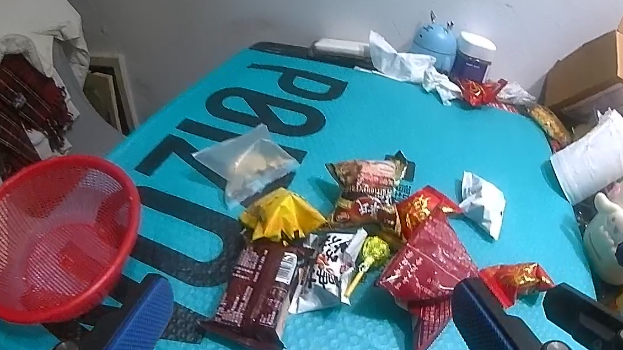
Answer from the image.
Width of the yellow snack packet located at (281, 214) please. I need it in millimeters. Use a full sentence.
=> To fit around the yellow snack packet located at (281, 214), the fingers should spread 53 millimeters.
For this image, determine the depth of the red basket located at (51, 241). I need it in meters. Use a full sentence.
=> The red basket located at (51, 241) lies at roughly 0.265 meters from the camera.
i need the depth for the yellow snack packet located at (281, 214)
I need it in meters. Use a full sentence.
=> Looking through the camera, the yellow snack packet located at (281, 214) is about 0.273 meters away.
